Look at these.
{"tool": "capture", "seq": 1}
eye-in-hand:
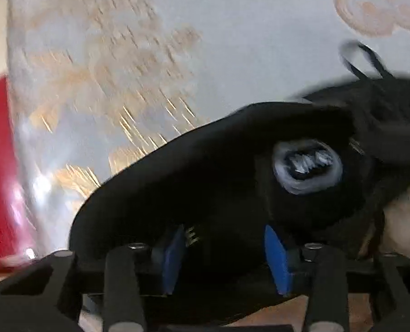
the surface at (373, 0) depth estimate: 31.0cm
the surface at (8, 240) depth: 54.6cm
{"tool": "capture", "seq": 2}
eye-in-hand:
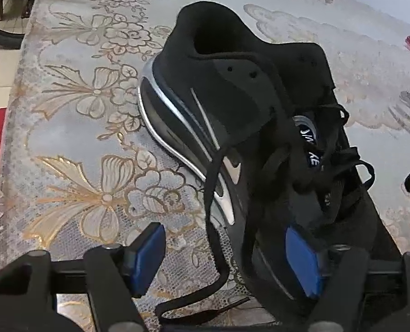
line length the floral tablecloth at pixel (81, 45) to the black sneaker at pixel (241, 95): 23.1cm
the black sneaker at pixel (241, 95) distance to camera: 19.0cm
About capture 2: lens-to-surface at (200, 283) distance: 21.6cm
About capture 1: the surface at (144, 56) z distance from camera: 27.7cm
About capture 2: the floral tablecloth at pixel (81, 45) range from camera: 33.5cm
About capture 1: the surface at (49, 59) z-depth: 27.4cm
